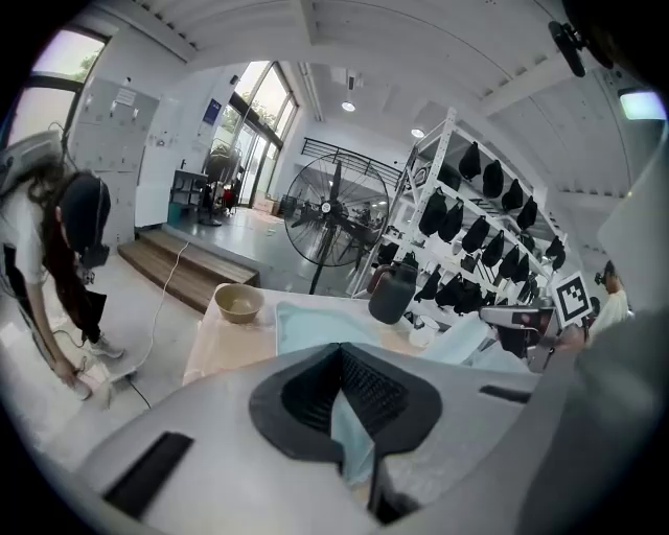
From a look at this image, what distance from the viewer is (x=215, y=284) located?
1.310 meters

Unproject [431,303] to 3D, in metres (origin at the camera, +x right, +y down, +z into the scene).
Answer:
(0.705, 0.287, 1.048)

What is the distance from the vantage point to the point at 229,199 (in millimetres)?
3136

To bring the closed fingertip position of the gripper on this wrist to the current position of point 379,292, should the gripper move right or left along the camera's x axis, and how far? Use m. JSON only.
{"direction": "right", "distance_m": 0.150}

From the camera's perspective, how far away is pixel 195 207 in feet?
7.792

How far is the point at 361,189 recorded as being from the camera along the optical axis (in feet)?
3.293

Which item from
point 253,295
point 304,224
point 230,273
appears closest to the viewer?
point 253,295

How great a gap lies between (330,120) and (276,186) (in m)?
3.623

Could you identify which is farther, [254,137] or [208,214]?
[254,137]

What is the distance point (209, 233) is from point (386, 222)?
7.612 ft

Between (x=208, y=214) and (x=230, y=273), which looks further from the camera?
(x=208, y=214)

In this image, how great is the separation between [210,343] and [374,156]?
713.2cm

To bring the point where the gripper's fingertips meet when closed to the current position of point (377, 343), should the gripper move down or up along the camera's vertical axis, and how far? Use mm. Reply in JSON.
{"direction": "down", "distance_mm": 180}

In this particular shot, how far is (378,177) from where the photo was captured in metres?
0.879

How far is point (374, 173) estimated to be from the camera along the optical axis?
35.20 inches

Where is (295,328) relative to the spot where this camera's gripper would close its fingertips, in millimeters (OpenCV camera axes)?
(-112, 111, 273)

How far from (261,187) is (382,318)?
6060 millimetres

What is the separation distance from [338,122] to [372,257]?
674.6 centimetres

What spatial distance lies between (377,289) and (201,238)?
220.5 cm

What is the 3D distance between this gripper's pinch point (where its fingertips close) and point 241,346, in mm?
281

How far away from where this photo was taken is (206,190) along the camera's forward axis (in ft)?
8.035

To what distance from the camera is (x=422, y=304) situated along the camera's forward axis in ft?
3.314

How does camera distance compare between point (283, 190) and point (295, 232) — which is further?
point (283, 190)

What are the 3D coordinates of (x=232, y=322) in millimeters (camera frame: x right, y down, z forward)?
(-236, 132, 313)

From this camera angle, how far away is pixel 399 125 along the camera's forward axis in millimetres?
4734

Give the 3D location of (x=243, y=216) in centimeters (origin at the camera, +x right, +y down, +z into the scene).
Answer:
(-226.1, -117.4, 345.0)

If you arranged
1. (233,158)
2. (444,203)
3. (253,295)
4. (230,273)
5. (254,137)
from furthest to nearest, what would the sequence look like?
(254,137) → (233,158) → (230,273) → (444,203) → (253,295)
